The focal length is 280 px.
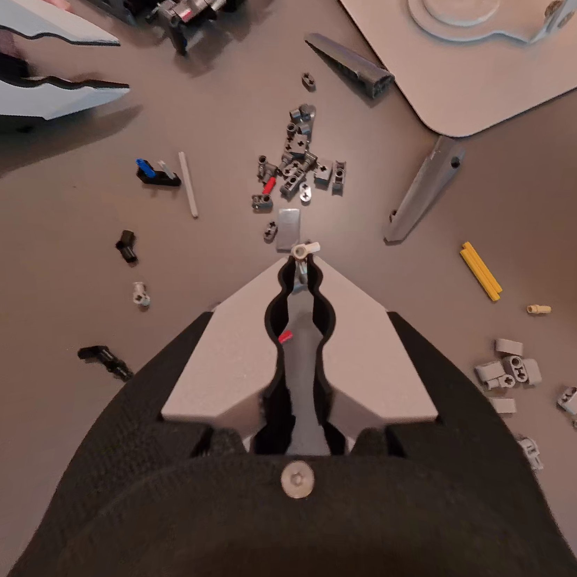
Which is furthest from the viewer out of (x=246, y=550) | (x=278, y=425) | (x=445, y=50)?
(x=445, y=50)

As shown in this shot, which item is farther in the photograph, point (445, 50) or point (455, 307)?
point (445, 50)

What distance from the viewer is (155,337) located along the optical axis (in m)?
0.20

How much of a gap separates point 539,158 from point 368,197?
0.438 ft

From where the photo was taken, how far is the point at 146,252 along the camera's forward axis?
21.3 centimetres

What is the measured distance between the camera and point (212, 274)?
20.6 cm

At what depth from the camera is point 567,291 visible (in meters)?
0.18

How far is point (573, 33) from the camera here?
0.715ft

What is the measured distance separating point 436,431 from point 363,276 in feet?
0.47

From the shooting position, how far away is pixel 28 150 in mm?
239

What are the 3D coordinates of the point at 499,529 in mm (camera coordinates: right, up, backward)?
(33, -38, -43)

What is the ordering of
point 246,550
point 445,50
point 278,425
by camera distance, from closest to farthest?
point 246,550 < point 278,425 < point 445,50

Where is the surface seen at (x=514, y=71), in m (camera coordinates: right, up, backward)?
(0.183, 0.175, -0.216)

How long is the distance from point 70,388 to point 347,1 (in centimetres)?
37.9

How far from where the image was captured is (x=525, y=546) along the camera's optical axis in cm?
4.1

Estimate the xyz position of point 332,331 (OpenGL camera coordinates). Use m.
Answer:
(0.014, -0.013, -0.087)

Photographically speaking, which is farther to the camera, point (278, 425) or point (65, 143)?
point (65, 143)

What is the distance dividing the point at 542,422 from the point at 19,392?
0.34 metres

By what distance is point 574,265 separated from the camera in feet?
0.61

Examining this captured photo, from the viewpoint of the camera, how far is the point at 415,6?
0.755 feet

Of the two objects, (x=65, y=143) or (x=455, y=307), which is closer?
(x=455, y=307)

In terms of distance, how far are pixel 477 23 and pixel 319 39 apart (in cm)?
13.1

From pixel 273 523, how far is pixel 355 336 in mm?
51
